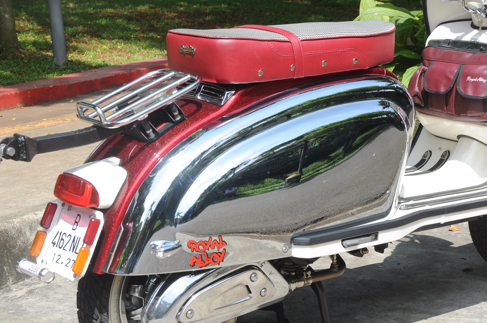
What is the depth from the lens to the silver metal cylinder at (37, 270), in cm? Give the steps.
Edge pixels: (16, 262), (54, 278)
Physical size across the line of sight ≈ 9.1 cm
Apparent size = √((54 - 16)² + (278 - 262)²) = 41 px
Focal length ≈ 1180 px
Distance from the camera = focal length · physical size / apparent size = 1180 · 9.1 / 41 = 261.9 cm
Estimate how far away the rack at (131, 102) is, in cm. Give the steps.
Edge pixels: (85, 121), (196, 76)
Physical size across the line of sight ≈ 27.2 cm
Apparent size = √((196 - 85)² + (121 - 76)²) = 120 px
Distance from the camera = focal length · physical size / apparent size = 1180 · 27.2 / 120 = 267.5 cm
